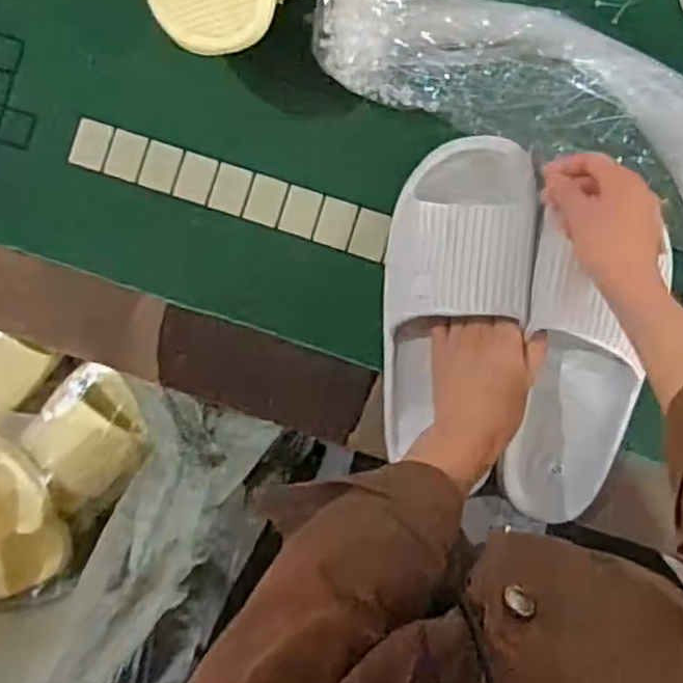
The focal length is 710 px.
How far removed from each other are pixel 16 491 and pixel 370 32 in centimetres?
56.6

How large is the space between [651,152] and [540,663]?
1.203 feet

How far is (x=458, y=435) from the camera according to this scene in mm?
503

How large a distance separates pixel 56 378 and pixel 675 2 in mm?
701

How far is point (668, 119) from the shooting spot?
1.657 feet

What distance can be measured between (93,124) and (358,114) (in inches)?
8.97

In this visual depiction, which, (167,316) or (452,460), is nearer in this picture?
(452,460)

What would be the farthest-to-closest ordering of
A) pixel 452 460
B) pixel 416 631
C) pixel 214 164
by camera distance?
pixel 214 164 > pixel 452 460 > pixel 416 631

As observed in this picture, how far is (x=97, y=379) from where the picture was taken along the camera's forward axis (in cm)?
78.4

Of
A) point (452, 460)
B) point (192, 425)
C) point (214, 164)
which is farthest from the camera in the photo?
point (192, 425)

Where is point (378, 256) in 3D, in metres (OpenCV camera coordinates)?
(0.033, -0.073, 0.600)

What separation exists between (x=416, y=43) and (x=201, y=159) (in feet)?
0.692

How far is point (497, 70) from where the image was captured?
53.1 centimetres

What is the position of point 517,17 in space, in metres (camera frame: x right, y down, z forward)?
(0.136, -0.253, 0.509)

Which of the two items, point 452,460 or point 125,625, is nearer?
point 452,460

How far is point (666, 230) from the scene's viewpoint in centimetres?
54.0

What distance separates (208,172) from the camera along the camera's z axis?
24.24 inches

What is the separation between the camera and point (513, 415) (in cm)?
51.6

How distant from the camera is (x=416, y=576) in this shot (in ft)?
1.332

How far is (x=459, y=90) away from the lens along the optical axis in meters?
0.541

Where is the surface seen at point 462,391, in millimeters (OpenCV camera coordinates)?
(89, 33, 525)

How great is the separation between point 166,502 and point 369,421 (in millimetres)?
234
